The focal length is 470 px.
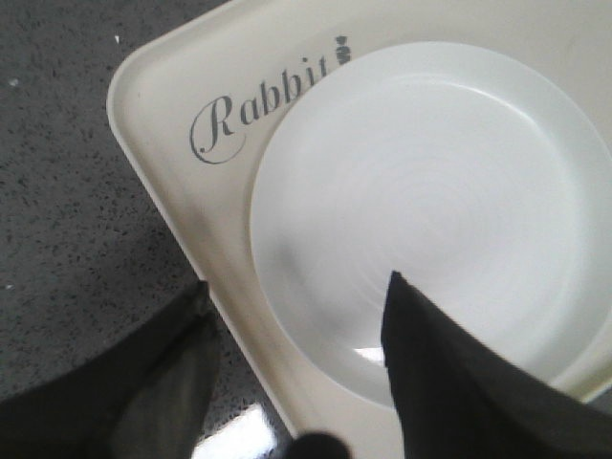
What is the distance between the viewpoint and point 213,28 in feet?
0.803

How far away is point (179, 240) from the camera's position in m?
0.224

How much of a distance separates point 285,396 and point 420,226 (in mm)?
107

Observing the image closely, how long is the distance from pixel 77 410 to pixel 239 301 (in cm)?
16.6

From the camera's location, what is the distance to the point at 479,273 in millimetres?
241

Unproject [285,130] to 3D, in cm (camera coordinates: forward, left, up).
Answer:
(22.7, 1.0, 3.8)

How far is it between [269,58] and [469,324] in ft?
0.561

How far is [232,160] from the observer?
24.1 centimetres

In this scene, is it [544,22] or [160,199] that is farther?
[544,22]

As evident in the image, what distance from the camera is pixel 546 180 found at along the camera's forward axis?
0.818ft

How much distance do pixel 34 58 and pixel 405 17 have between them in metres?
0.196

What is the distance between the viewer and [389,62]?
0.239 meters

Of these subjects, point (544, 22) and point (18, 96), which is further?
point (544, 22)

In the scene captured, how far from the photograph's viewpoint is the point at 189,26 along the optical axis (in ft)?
0.785

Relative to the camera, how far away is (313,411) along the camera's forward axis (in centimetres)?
22.8

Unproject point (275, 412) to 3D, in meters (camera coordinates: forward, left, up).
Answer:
(0.228, 0.015, -0.099)

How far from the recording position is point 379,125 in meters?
0.247

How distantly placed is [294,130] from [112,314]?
12.6cm

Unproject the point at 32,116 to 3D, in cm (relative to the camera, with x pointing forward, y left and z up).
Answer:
(24.0, 13.9, 4.7)

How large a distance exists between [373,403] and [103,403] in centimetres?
18.0
